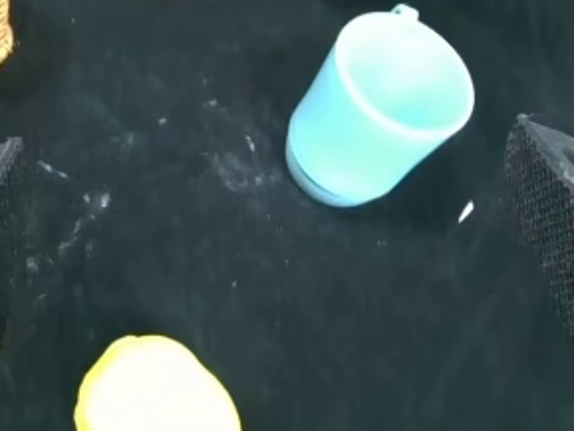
The yellow lemon @ x=161, y=428 — depth? Round it.

0.25m

Is the separation between the spot at pixel x=437, y=10 and the camera under 0.3m? Write 1 for yes and 0 for no.

0

which one is more distant the spot at pixel x=247, y=48 or the spot at pixel x=376, y=376

the spot at pixel x=247, y=48

depth from camera for the spot at pixel x=447, y=328
Round it.

0.39m

Please report the distance between the lens and the spot at pixel x=519, y=20. Round it.

0.55m

Tell me which of the spot at pixel x=314, y=20 and the spot at pixel x=247, y=318 is more distant from the lens.

the spot at pixel x=314, y=20

